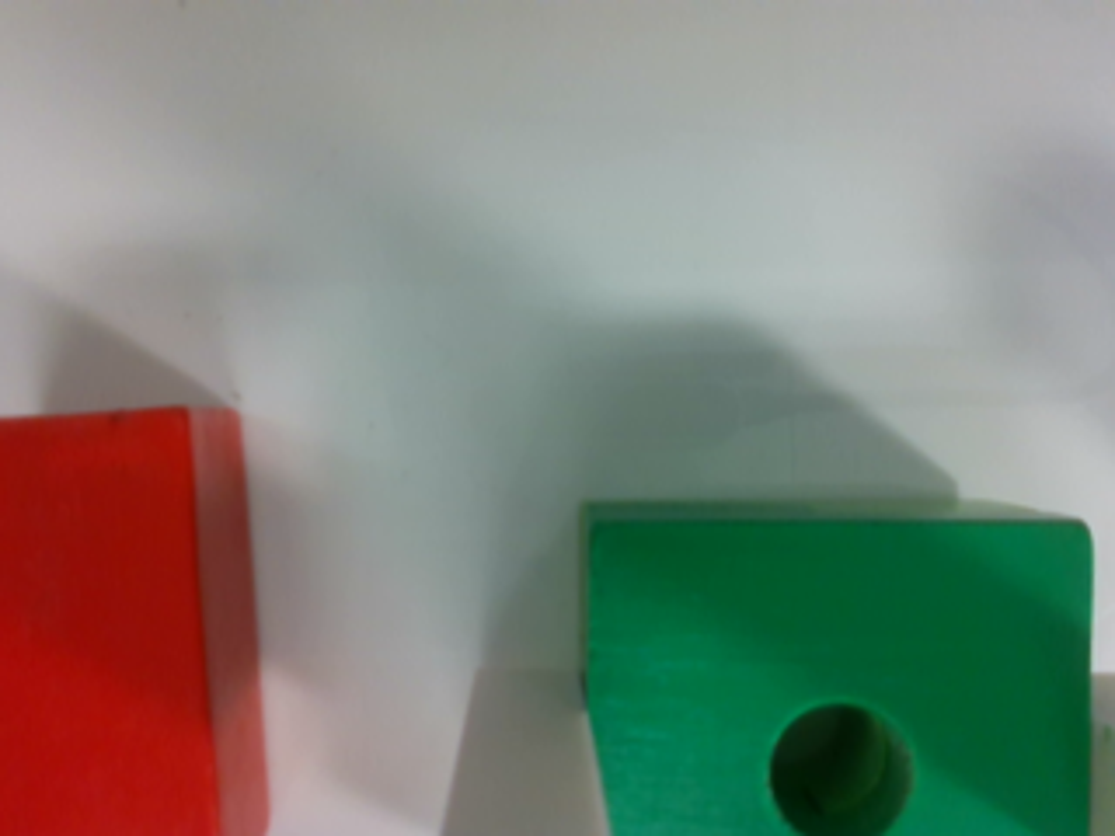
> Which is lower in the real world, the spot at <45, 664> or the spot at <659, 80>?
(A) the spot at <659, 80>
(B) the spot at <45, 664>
A
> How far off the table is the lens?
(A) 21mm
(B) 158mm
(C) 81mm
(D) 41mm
B
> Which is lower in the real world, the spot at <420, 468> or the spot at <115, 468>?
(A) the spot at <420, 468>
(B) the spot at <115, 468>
A
